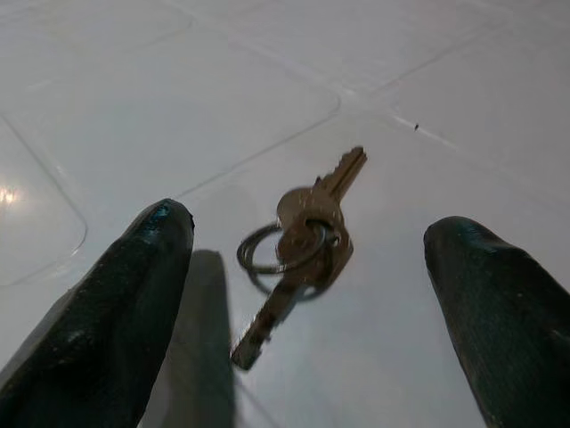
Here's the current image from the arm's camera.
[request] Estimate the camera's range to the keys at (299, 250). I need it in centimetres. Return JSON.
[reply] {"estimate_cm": 10.7}
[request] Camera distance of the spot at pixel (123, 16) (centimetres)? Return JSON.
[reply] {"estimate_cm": 21.9}
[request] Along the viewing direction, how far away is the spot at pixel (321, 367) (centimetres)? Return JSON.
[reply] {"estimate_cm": 8.9}
